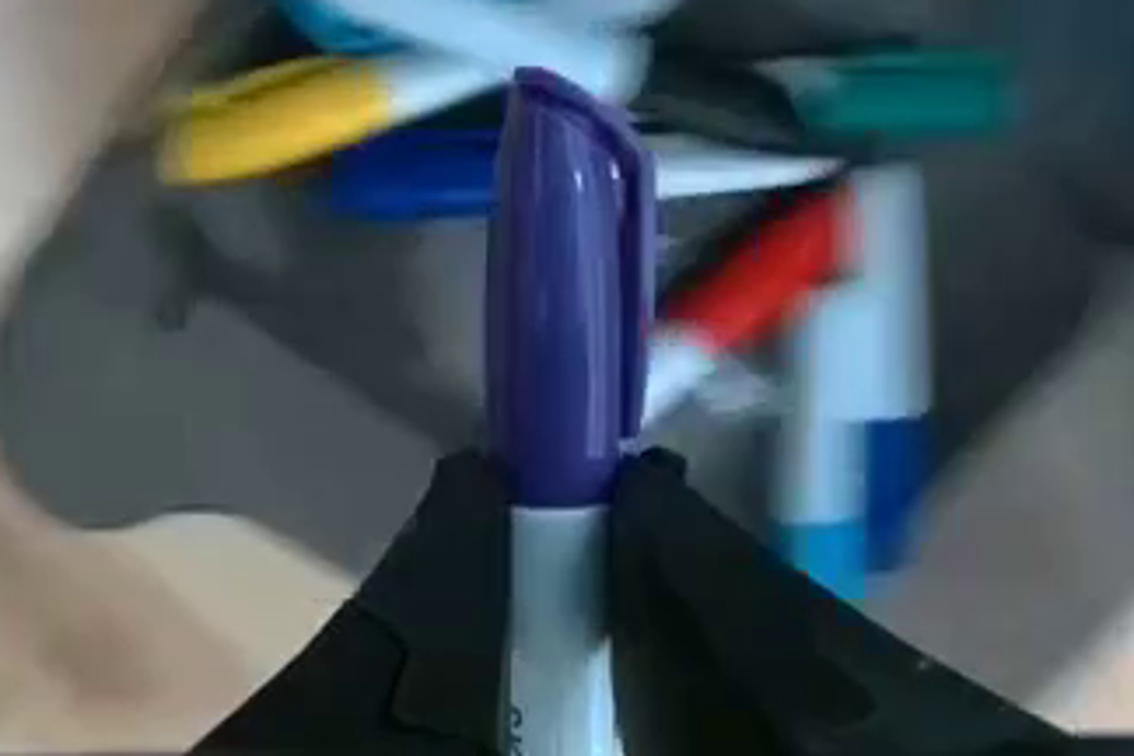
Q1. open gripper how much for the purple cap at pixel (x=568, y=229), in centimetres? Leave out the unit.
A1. 1.4

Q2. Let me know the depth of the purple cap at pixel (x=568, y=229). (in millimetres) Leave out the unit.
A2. 97

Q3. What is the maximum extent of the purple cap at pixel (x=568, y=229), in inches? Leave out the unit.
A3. 1.4

